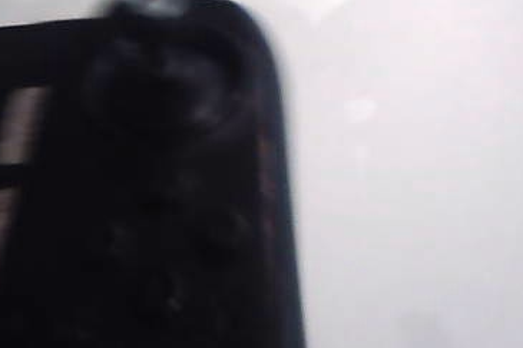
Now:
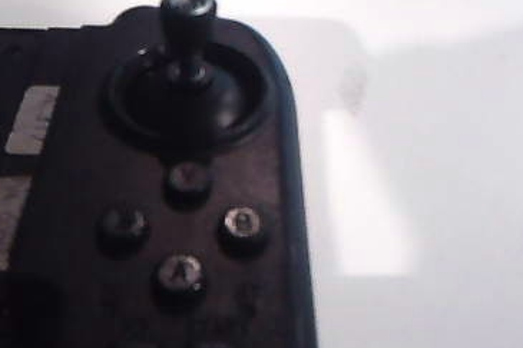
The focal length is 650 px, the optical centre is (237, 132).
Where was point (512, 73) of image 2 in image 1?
out of view
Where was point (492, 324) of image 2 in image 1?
out of view
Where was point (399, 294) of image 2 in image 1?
out of view
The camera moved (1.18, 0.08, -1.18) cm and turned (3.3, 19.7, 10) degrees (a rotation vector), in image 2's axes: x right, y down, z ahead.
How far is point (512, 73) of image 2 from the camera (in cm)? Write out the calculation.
In image 1: out of view, so can't triangulate
Estimated depth ≈ 18.3 cm
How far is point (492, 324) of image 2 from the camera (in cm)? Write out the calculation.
In image 1: out of view, so can't triangulate
Estimated depth ≈ 14.0 cm
